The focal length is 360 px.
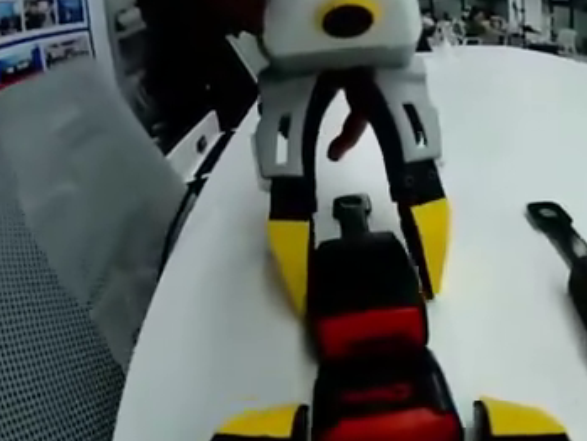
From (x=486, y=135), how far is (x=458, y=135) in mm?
33

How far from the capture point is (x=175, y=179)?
0.34 meters

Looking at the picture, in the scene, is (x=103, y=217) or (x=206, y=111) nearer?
(x=103, y=217)

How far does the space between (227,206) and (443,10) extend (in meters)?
6.65

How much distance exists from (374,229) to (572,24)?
6.56 m

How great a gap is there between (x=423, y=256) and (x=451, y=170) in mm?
154

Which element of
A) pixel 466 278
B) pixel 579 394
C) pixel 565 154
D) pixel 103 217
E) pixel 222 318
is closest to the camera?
pixel 579 394

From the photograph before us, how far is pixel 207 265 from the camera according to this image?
24.3 cm

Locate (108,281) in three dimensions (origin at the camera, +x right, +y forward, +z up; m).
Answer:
(-0.136, 0.229, -0.040)

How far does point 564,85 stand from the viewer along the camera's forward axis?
1.834 ft

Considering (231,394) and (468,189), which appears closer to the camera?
(231,394)

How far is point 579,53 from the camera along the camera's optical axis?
392.4 cm

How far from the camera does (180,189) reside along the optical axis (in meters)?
0.34

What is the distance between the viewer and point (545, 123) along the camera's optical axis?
359 millimetres

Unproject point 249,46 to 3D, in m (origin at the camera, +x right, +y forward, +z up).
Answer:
(-0.165, 1.040, 0.553)

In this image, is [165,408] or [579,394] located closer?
[579,394]

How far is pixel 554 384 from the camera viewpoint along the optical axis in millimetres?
105

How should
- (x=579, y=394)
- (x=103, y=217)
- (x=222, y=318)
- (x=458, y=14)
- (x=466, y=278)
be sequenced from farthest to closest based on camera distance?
(x=458, y=14), (x=103, y=217), (x=222, y=318), (x=466, y=278), (x=579, y=394)

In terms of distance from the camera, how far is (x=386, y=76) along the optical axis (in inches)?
6.91

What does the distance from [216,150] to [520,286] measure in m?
0.78

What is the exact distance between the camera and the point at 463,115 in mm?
420

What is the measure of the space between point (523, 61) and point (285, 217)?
3.687 feet

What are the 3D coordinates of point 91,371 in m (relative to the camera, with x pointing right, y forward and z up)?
(-0.131, 0.180, -0.086)
